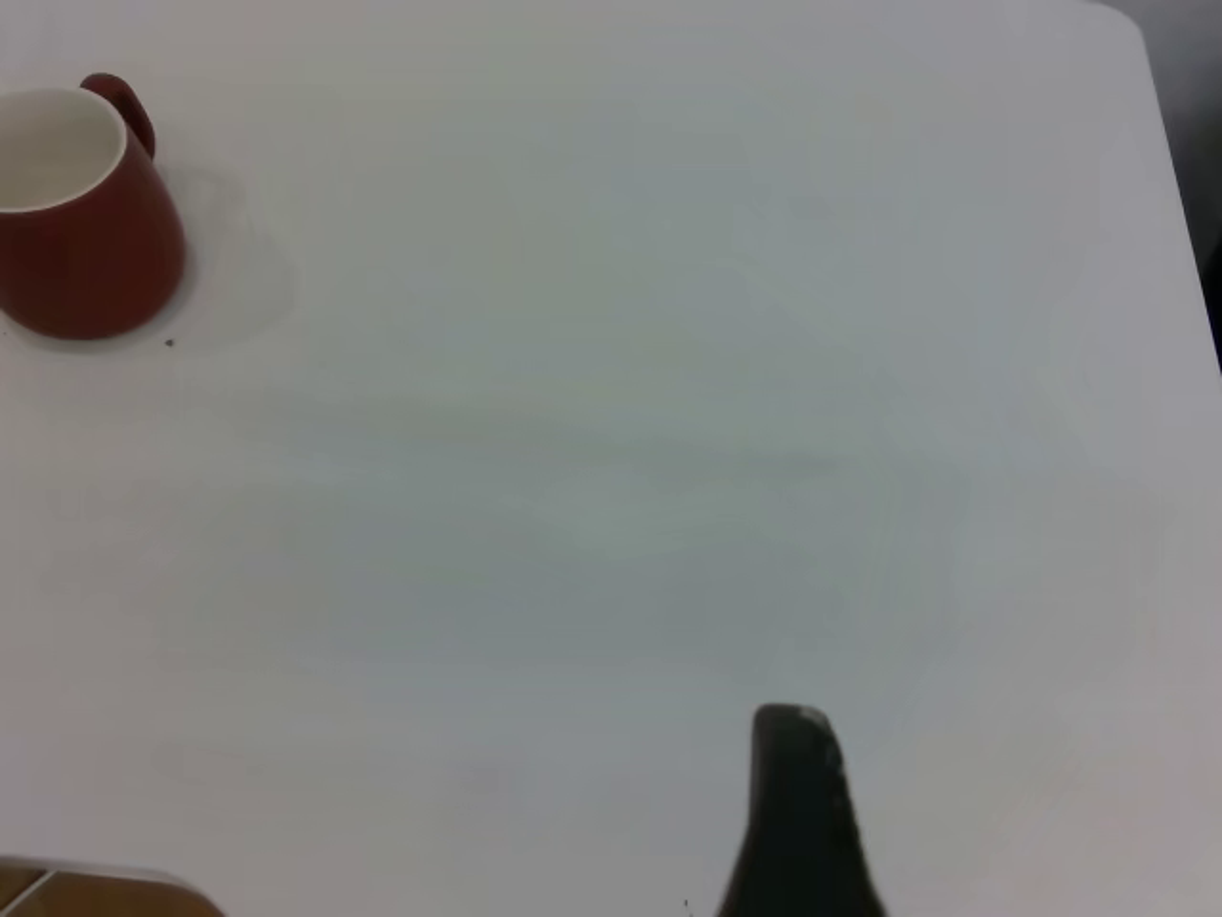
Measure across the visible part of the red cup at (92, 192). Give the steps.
True span ≈ 12.4 cm
Opposite edges: (92, 75), (92, 337)
Span in the image = 337 - 75 = 262 px
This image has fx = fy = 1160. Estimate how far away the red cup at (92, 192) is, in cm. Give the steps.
Depth = focal length × true span / span in the image = 1160 × 12.4 / 262 = 54.9 cm
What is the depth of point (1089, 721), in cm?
48.4
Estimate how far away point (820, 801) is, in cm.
10.3
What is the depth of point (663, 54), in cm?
67.5
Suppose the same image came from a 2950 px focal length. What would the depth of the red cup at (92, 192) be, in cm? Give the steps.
Depth = focal length × true span / span in the image = 2950 × 12.4 / 262 = 139.6 cm
